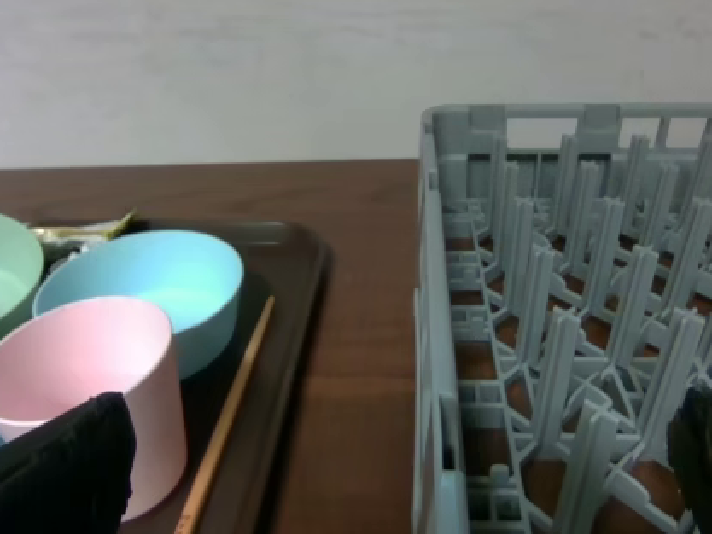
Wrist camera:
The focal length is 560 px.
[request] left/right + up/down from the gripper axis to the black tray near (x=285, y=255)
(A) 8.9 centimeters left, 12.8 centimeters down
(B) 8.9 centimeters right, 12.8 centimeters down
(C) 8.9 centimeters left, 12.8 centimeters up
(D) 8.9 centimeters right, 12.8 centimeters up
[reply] (A) 8.9 centimeters left, 12.8 centimeters down
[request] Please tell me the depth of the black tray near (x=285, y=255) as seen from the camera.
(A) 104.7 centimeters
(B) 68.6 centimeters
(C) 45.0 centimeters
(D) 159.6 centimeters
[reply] (C) 45.0 centimeters
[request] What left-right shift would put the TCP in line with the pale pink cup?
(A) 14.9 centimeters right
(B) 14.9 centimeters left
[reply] (B) 14.9 centimeters left
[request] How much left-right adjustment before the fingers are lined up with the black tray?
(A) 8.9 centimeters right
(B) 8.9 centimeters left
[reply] (B) 8.9 centimeters left
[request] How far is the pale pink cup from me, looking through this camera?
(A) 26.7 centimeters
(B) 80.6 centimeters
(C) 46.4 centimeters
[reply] (A) 26.7 centimeters
